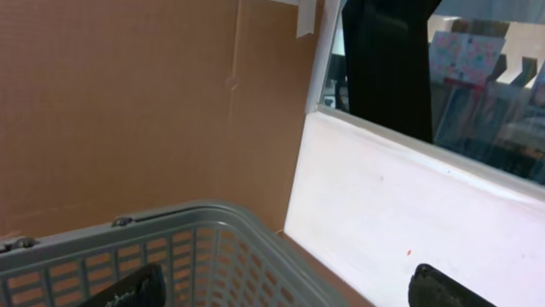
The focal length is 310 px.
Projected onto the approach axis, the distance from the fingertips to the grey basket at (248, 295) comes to 25.5 cm.
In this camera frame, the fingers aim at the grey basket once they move down.
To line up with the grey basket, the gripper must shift left.
